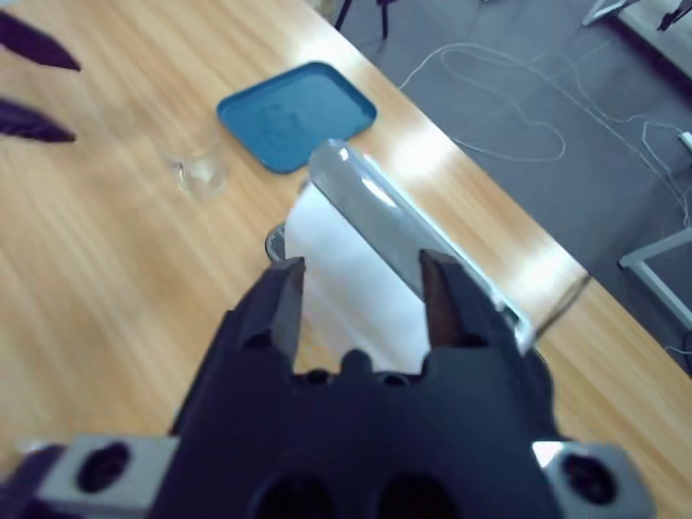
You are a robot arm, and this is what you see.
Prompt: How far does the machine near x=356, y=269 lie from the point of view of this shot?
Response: 0.24 m

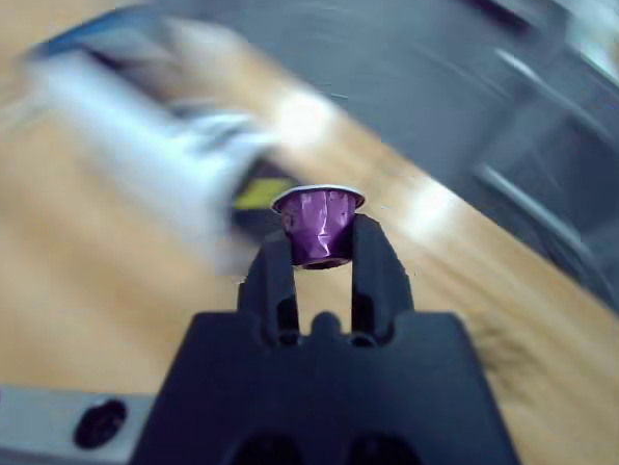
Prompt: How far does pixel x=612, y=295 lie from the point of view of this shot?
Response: 1.57 m

